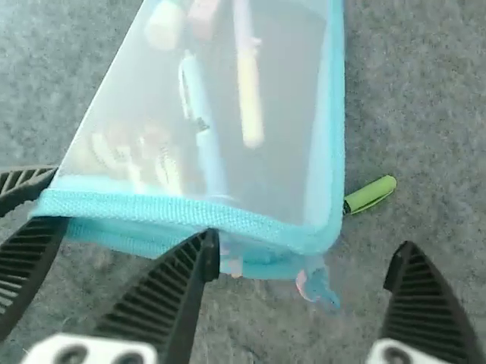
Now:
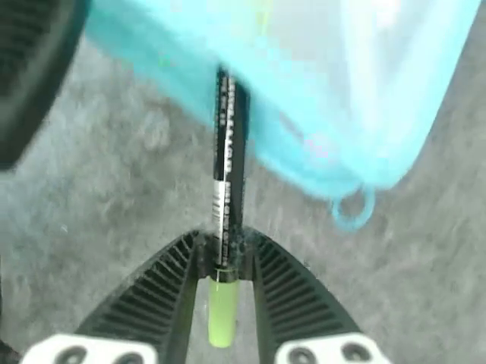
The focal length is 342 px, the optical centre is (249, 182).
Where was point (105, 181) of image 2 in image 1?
[61, 302]
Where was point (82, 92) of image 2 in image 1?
hidden
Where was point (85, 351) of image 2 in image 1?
on the gripper
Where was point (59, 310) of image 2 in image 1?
out of view
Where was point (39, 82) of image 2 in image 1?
moved
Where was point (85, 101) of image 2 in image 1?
hidden
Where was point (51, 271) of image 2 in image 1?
out of view
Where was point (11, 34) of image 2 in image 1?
moved
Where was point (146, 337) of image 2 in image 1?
on the gripper
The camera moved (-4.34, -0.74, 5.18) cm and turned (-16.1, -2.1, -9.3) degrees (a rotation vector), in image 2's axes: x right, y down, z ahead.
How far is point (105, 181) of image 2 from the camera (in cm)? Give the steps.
In image 1: (61, 302)
Lens distortion: small
Corrected for the turn = (61, 302) rotated by (16.1, 2.1, 9.3) degrees = (76, 172)
Parallax in x = 76 - 105 = -29 px
Pixels from centre = 76 - 249 = -173 px
Depth = (focal length * move right - pixels from centre * move ahead) / parallax = (342 * (-4.34) - (-173) * 5.18) / (-29) = (-1484.28 - (-896.14)) / (-29) = -588.14 / (-29) = 20.3 cm
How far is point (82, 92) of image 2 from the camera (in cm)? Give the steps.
In image 1: hidden, so can't triangulate
Depth by eye: about 19.6 cm
